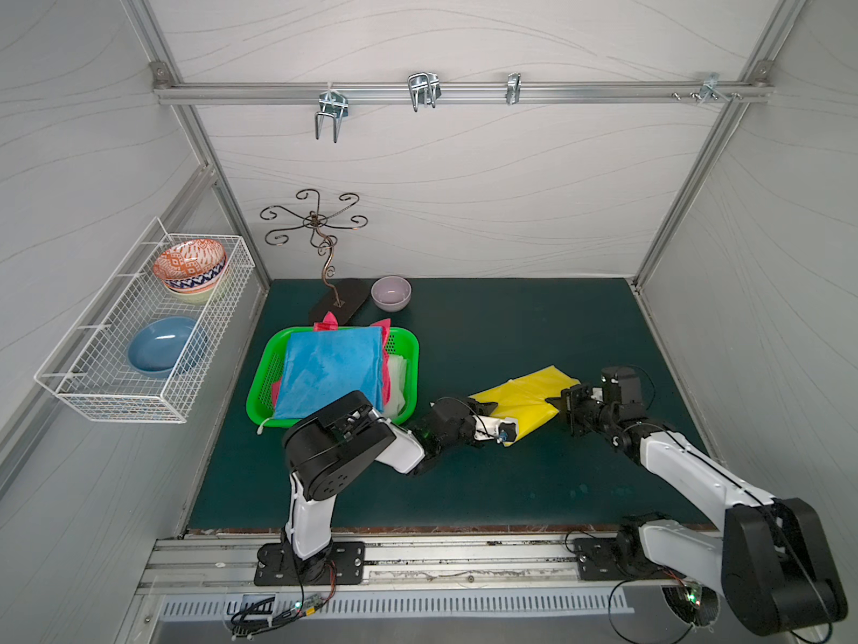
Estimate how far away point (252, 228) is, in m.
1.10
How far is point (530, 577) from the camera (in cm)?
74.6
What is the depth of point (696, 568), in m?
0.54
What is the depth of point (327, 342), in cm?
96.5
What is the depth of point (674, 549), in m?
0.58
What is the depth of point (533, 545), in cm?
78.9
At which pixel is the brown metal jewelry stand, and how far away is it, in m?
(325, 242), 0.985 m
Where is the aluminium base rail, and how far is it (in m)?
(475, 565), 0.762 m
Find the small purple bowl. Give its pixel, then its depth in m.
(391, 295), 1.161 m
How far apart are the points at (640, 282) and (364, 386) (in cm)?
92.2
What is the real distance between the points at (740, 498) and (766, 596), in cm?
9.5
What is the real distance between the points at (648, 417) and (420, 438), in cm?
40.2
